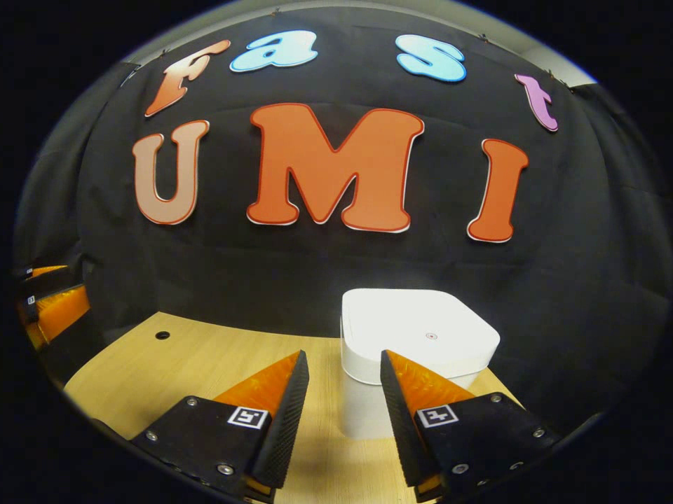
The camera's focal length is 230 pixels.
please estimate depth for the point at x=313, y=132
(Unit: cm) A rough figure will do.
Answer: About 37 cm.
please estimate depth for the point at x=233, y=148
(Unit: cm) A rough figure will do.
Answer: About 38 cm.
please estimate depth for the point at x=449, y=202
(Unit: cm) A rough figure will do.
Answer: About 44 cm.
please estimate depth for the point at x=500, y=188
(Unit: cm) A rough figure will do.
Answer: About 41 cm.
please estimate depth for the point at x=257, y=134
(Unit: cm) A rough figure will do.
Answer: About 37 cm.
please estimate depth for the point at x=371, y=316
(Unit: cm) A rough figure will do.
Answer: About 29 cm.
